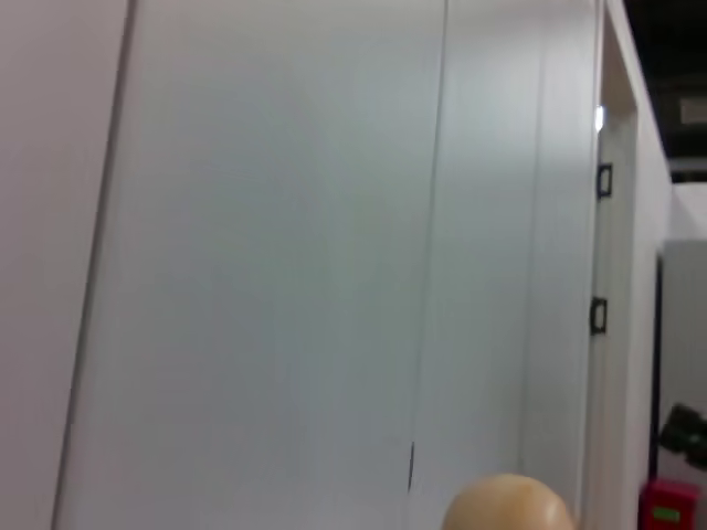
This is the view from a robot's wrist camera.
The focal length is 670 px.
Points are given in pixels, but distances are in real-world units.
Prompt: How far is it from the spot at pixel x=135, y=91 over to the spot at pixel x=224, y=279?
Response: Estimated: 113 millimeters.

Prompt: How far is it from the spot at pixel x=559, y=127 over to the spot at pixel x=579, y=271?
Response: Estimated: 255 millimeters.

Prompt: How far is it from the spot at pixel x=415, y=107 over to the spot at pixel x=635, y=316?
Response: Estimated: 1043 millimeters.

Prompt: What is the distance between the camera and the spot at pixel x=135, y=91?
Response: Roughly 322 millimeters.

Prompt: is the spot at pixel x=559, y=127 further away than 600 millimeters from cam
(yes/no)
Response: Yes.

